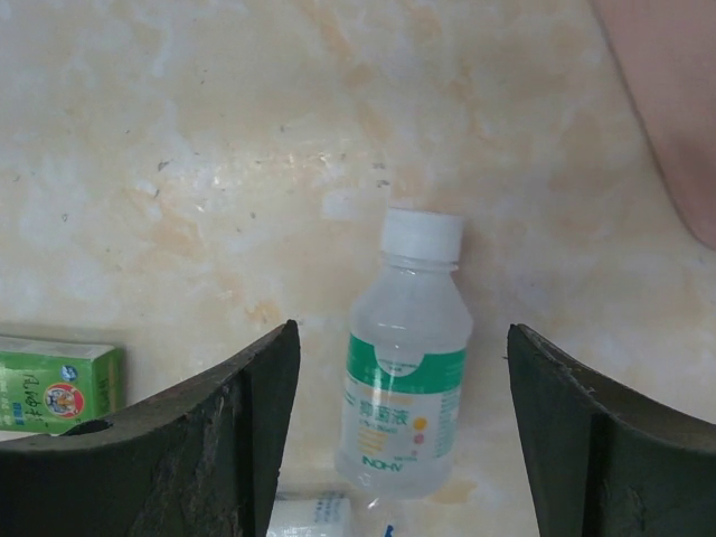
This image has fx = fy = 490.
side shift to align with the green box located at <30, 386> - left: 6 inches
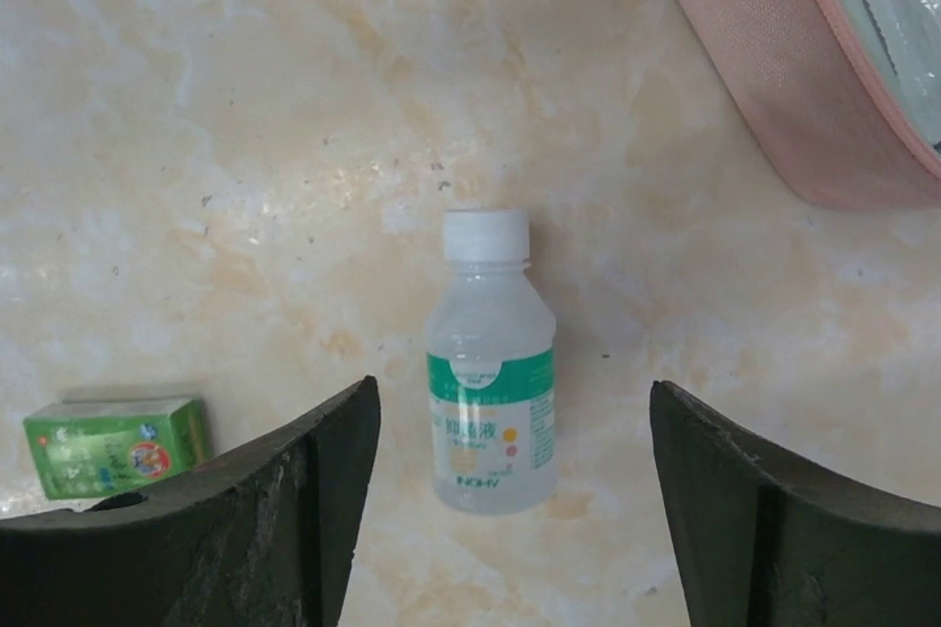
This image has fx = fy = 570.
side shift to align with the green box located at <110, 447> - left: 6 inches
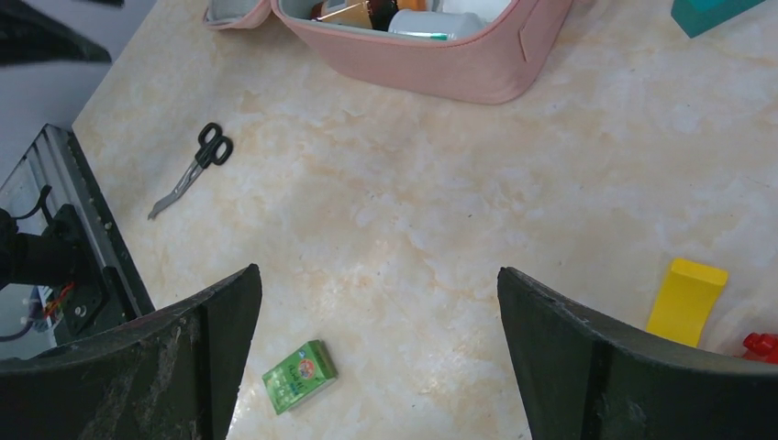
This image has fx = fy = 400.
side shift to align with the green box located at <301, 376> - left: 3 inches
